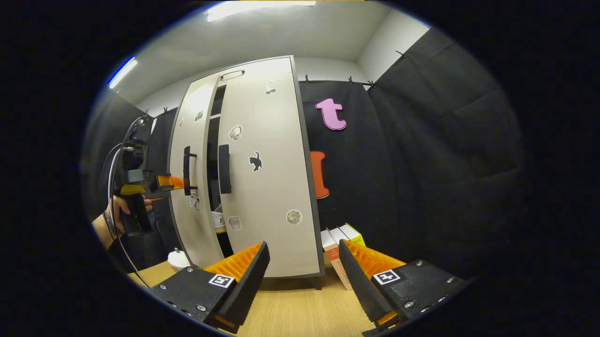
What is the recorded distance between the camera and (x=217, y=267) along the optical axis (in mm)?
80

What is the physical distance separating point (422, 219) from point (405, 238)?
0.645 feet

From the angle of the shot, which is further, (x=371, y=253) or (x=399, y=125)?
(x=399, y=125)

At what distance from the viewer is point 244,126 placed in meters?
0.40

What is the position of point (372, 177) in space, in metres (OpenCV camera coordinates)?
(0.454, 0.040, 0.874)

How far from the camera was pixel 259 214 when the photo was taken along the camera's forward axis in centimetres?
37.7

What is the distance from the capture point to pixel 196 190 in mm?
321

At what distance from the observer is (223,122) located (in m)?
0.40

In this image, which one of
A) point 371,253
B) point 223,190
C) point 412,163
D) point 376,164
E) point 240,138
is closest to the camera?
point 371,253

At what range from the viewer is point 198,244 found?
0.33 meters

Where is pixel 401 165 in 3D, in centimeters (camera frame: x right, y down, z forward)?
(64.4, -4.5, 79.9)

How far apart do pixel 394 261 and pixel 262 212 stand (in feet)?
1.15

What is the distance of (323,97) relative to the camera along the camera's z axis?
948 millimetres

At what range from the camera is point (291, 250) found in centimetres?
37.4

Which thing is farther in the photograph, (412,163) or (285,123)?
(412,163)

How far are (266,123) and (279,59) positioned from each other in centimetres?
42.2

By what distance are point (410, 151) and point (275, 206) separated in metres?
0.84

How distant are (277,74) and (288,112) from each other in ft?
0.74

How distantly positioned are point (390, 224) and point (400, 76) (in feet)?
3.76

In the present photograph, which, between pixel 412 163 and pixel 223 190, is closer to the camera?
pixel 223 190

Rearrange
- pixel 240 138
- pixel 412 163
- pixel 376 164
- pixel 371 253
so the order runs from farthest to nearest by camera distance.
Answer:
pixel 376 164
pixel 412 163
pixel 240 138
pixel 371 253

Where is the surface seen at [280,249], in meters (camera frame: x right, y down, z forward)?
(-0.059, 0.250, 0.371)

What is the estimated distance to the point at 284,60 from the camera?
1.593 feet
